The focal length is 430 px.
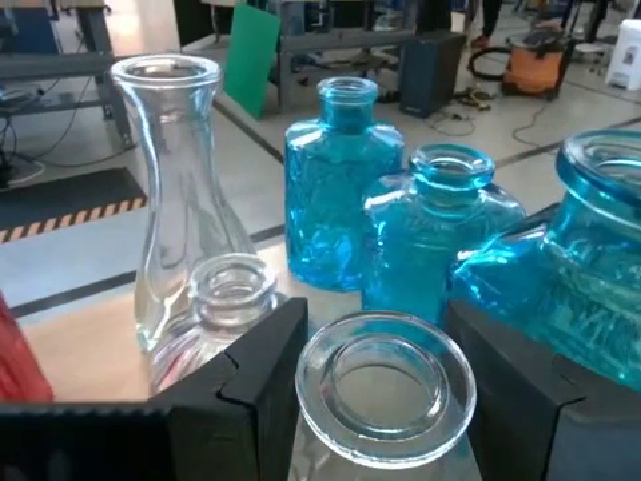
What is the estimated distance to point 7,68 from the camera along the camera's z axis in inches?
95.16

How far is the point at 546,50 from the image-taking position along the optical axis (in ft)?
12.917

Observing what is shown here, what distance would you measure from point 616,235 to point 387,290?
9.4cm

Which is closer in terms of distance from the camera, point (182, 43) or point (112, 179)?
point (112, 179)

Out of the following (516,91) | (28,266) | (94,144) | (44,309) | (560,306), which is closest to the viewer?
(560,306)

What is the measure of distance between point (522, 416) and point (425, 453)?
18mm

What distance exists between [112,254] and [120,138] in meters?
1.280

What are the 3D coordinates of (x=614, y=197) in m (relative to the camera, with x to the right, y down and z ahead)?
(0.066, -0.010, 0.093)

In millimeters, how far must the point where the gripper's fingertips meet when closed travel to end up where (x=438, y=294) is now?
65

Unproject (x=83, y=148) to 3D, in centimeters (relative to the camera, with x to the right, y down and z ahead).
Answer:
(-145.0, -56.1, 272.2)

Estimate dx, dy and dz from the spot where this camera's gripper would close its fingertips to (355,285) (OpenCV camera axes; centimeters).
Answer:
(0.4, 0.5, 13.5)

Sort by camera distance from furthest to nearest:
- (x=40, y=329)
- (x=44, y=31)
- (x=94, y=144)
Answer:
1. (x=44, y=31)
2. (x=94, y=144)
3. (x=40, y=329)

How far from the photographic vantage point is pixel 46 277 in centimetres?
174.8

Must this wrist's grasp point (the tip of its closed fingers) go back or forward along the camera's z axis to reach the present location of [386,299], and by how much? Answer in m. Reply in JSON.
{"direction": "forward", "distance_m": 0.072}

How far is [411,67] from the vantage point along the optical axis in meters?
3.457

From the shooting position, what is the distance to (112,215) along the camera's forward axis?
6.976 feet

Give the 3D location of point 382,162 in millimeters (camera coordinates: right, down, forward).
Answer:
(30, -38, 209)

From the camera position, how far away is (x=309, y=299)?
0.243 m

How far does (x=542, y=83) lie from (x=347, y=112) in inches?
183.24

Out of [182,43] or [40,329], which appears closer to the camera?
[40,329]

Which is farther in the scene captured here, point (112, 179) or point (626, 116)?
point (626, 116)

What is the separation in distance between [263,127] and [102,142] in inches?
41.91

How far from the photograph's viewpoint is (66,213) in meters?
2.134

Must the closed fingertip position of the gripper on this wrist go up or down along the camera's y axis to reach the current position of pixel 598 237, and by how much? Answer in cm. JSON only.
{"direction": "up", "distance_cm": 2.1}

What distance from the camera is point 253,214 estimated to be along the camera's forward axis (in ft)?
7.294

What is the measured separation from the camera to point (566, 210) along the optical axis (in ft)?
0.352

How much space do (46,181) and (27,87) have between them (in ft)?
2.960
